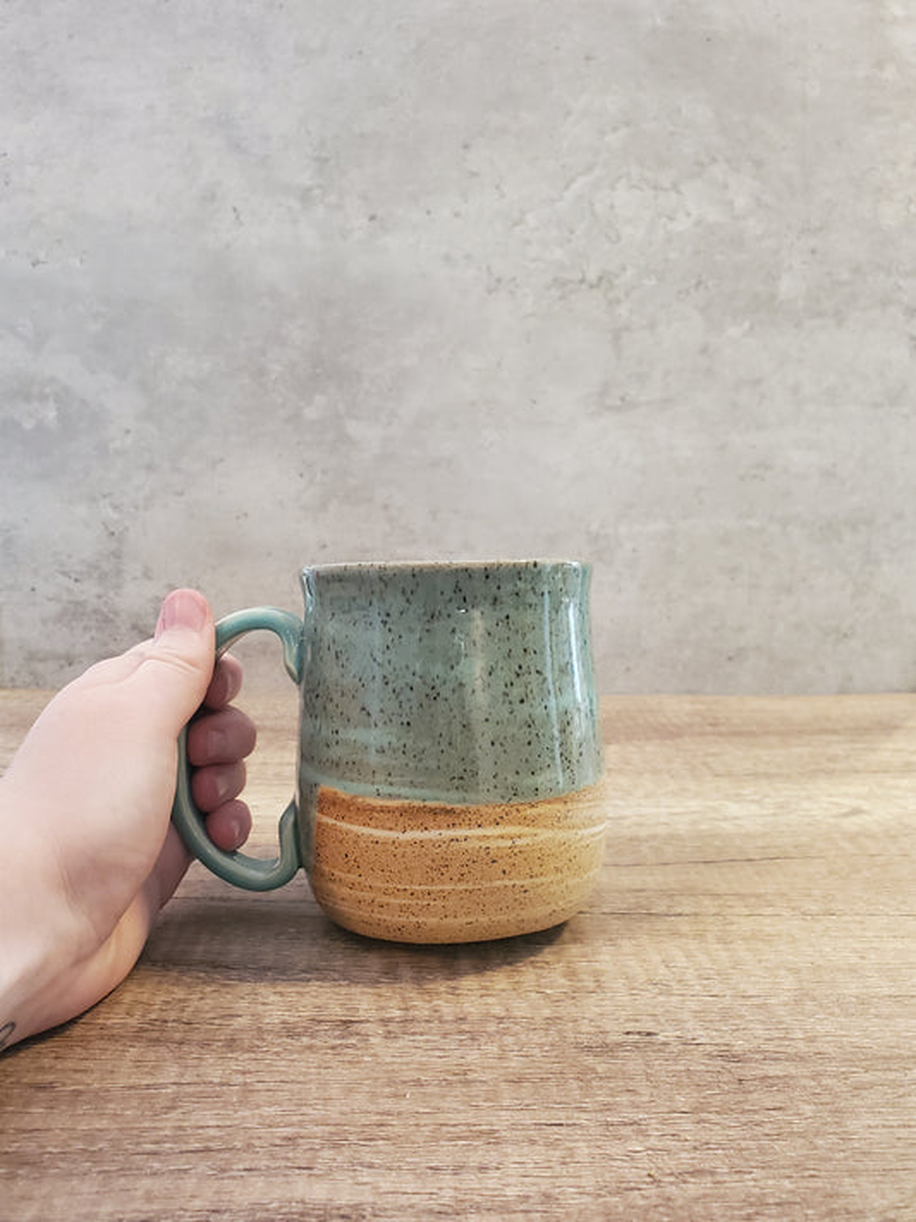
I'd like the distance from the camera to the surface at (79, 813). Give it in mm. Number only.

395

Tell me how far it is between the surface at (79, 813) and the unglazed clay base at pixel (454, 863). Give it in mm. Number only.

105

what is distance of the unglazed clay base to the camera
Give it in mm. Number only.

418

